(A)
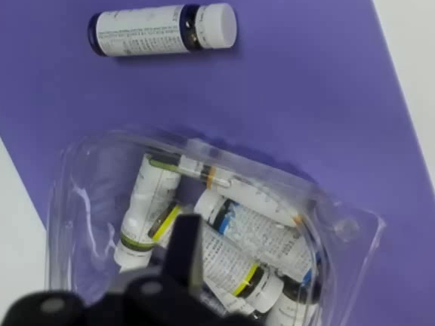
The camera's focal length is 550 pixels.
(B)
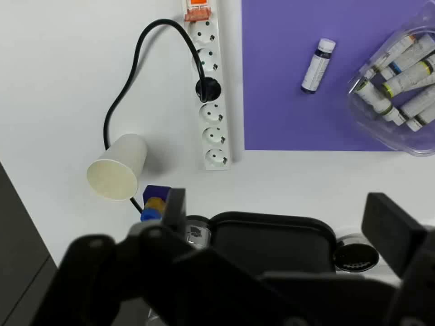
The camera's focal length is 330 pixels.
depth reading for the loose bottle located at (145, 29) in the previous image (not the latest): 0.289 meters
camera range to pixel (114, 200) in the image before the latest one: 0.333 meters
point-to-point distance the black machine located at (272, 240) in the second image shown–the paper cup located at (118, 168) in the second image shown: 0.333 meters
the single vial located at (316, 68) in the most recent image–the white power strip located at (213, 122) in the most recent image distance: 0.178 meters
